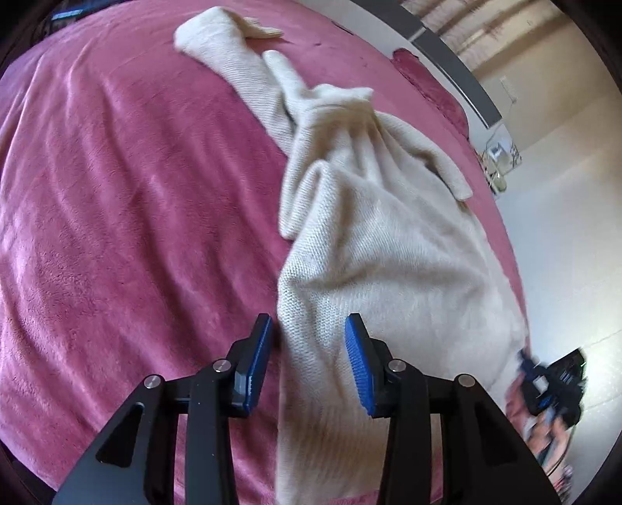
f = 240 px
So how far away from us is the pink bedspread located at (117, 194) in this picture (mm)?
112
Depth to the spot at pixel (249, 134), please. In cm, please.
17.2
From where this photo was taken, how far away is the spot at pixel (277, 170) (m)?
0.175
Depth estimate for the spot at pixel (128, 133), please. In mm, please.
124
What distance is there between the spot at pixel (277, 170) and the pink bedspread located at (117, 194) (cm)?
11.9
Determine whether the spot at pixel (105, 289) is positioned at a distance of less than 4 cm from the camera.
Nope.
